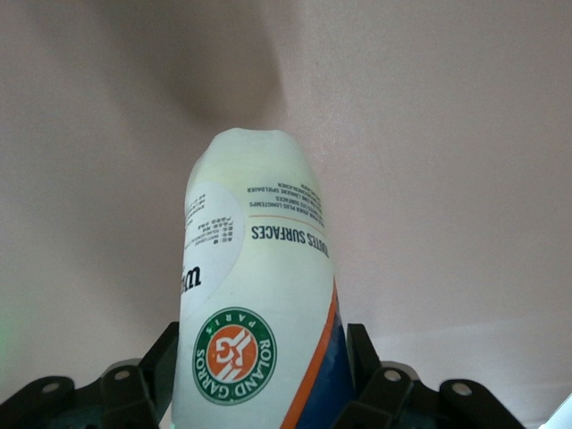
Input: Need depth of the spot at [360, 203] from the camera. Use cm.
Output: That's 31.0 centimeters.
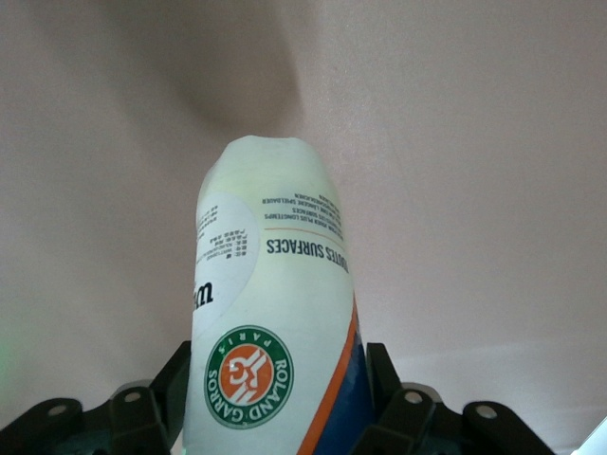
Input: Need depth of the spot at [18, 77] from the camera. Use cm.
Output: That's 21.8 centimeters.
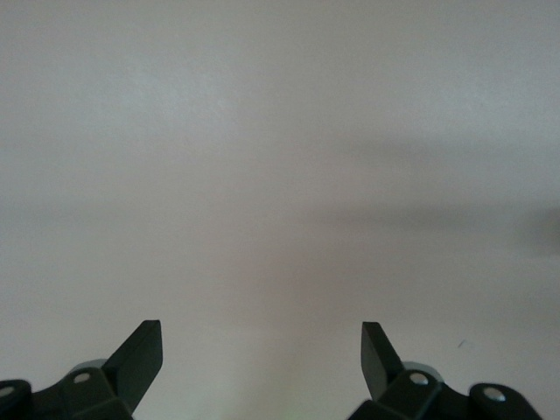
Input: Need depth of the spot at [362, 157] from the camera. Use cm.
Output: That's 50.6 centimeters.
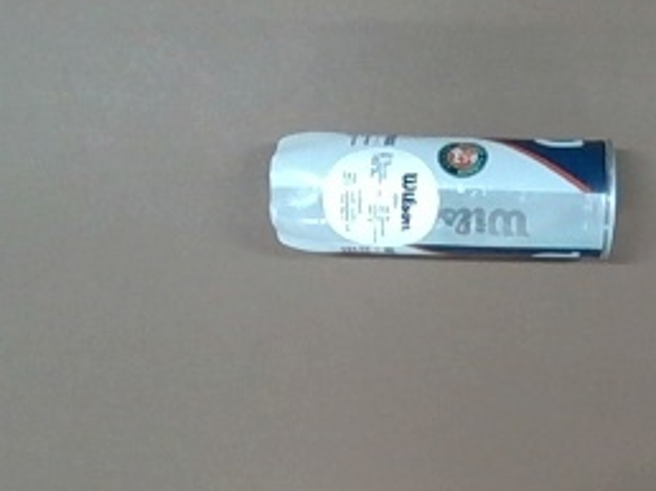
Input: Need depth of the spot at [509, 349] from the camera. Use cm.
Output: That's 66.1 centimeters.
